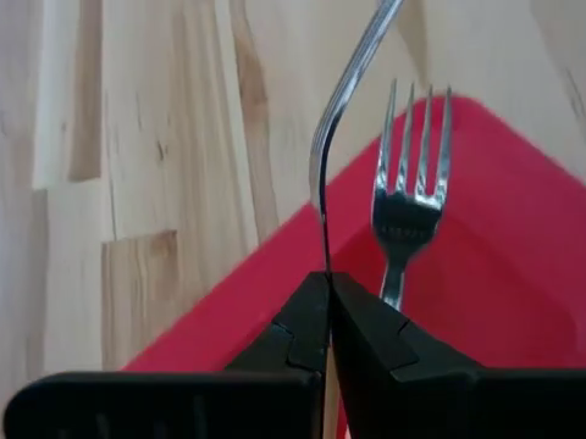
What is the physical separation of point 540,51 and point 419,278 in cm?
16.1

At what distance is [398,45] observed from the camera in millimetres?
251

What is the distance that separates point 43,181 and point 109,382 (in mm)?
261

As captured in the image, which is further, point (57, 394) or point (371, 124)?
point (371, 124)

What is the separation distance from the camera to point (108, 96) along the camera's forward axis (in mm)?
264

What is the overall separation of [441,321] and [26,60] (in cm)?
32.5

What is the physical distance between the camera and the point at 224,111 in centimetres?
25.0

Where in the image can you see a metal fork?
(322,171)

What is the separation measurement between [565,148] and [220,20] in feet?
0.760

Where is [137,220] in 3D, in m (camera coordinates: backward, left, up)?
(-0.234, 0.092, 0.000)

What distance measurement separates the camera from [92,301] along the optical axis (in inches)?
8.72

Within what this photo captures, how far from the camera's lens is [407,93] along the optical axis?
240 mm

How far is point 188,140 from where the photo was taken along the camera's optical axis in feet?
0.809

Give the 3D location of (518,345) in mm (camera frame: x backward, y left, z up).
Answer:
(-190, -110, -62)

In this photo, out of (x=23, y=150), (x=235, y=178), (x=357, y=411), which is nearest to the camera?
(x=357, y=411)

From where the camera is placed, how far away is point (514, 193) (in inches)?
8.35

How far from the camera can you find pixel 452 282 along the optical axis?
0.667 ft

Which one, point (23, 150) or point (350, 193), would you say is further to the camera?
point (23, 150)

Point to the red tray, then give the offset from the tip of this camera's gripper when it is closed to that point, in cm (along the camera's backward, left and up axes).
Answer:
(486, 268), offset (-9.4, -9.0, -0.6)
